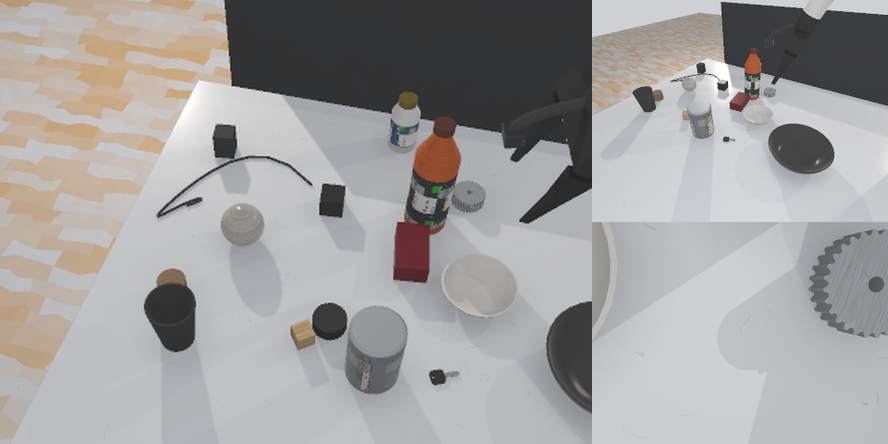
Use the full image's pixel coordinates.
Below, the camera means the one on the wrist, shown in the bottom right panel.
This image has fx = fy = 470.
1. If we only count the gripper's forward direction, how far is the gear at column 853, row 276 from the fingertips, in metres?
0.134
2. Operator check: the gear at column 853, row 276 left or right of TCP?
right
